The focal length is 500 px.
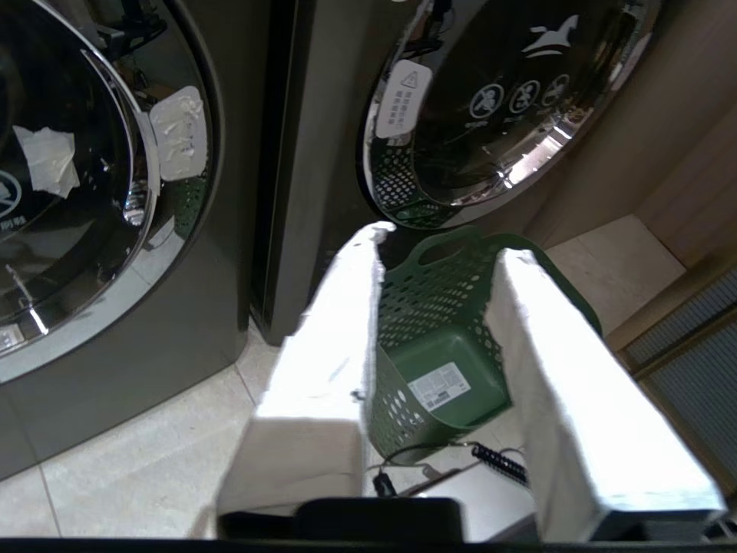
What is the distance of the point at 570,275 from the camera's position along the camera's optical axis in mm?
1321

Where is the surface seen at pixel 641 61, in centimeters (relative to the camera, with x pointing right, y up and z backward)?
(45.9, 36.2, -82.3)

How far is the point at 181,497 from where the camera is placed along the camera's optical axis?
32.53 inches

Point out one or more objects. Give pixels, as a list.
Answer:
- black coiled cable [503,461]

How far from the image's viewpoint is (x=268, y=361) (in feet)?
3.27

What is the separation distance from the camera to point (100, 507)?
0.80m

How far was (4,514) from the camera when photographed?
0.77 meters

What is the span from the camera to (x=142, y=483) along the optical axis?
826mm

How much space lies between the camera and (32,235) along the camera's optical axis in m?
0.49

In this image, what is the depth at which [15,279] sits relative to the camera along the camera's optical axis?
1.701 ft
